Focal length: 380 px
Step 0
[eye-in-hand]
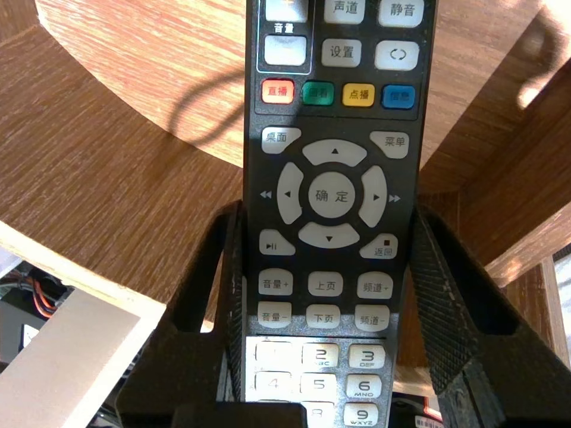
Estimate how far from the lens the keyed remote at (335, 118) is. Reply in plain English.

99 mm, roughly.

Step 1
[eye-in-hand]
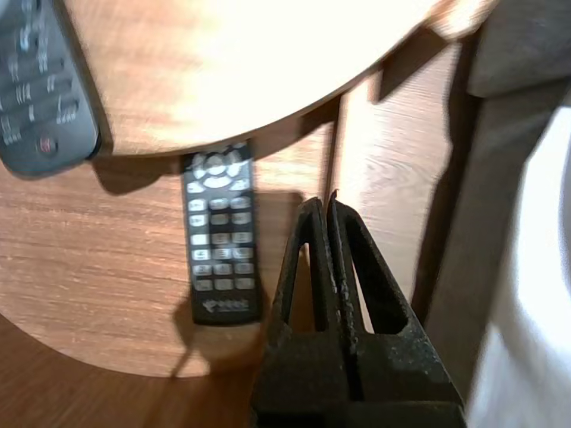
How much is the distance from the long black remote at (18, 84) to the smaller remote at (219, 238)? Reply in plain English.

approx 153 mm

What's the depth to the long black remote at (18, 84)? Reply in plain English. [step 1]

159 mm from the camera.

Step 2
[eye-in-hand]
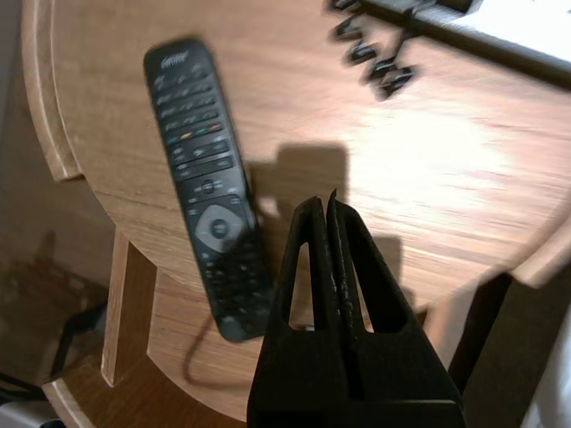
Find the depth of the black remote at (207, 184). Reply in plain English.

Depth: 250 mm.

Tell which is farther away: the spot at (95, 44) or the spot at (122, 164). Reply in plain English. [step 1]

The spot at (122, 164), by depth.

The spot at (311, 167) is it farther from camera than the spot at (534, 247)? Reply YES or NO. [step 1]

NO.

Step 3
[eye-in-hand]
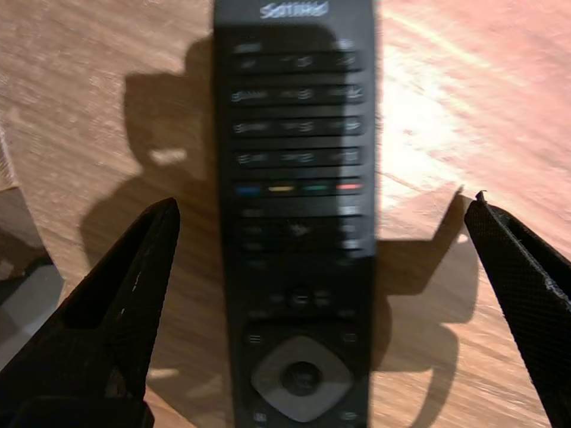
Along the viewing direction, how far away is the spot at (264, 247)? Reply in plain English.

I'd estimate 115 mm.

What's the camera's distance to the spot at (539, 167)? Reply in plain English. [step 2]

The camera is 229 mm from the spot at (539, 167).

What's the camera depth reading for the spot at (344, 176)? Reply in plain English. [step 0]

102 mm.

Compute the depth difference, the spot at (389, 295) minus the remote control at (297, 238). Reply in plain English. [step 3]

21 mm, approximately.

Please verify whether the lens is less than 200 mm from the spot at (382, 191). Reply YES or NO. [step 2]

NO.

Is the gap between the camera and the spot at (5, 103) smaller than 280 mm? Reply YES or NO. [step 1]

YES.

